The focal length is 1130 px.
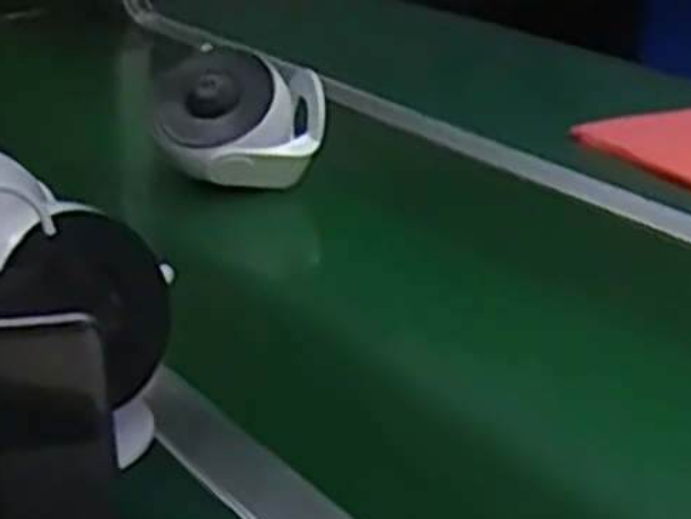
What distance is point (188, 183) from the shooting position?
0.942m

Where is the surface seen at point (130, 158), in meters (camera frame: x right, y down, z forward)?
(-0.285, -0.133, 1.483)

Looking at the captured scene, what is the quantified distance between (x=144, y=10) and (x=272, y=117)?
1.963ft

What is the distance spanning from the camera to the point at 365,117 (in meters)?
0.916

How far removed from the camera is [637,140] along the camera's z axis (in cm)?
106.3

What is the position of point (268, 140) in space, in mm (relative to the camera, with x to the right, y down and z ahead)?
(-62, -95, 895)

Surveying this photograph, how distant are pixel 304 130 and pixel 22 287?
1.542 ft

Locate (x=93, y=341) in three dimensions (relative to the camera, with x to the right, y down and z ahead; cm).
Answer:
(-9.7, 3.2, 43.1)

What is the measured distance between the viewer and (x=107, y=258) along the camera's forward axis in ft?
1.696

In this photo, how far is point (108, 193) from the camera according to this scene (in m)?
1.523

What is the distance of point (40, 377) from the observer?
42.9 centimetres

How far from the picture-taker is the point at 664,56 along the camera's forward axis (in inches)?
87.47

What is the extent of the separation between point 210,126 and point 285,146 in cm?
6.2

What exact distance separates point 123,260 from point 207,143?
1.140ft

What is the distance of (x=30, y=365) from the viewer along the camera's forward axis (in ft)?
1.393

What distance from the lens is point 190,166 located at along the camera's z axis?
2.846 ft

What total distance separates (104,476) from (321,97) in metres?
0.514

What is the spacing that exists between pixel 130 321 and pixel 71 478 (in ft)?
0.315
